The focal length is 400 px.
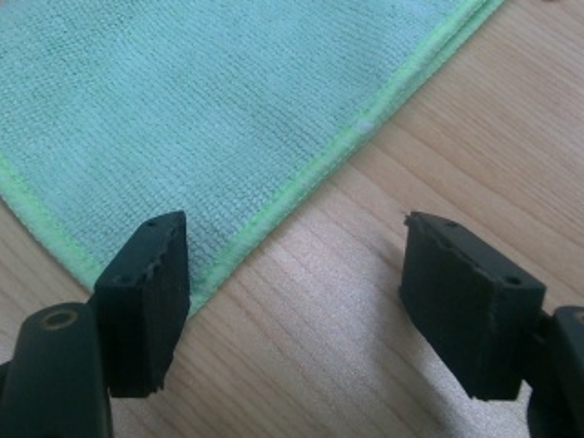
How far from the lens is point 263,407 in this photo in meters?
0.097

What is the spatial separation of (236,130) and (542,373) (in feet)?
0.310

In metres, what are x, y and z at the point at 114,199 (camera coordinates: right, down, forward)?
(-0.046, -0.005, 0.100)

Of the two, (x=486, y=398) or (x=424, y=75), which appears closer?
(x=486, y=398)

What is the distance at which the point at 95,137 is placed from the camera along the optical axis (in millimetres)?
110

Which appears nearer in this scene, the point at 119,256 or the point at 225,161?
the point at 119,256

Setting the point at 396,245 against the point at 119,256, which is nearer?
the point at 119,256

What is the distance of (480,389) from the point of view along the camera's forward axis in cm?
7.1

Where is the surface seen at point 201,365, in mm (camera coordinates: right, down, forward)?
(-23, 38, 100)

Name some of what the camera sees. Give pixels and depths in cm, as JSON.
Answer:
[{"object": "cloth", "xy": [196, 101], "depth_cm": 11.7}]

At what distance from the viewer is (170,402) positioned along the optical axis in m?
0.096

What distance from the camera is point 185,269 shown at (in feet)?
0.291

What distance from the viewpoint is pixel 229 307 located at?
0.349ft

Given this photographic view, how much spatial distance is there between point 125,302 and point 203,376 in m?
0.045

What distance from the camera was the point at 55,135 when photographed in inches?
4.31

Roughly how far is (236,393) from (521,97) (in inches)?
5.08

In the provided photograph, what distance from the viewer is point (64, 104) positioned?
0.115m

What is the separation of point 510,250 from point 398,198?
1.32 inches
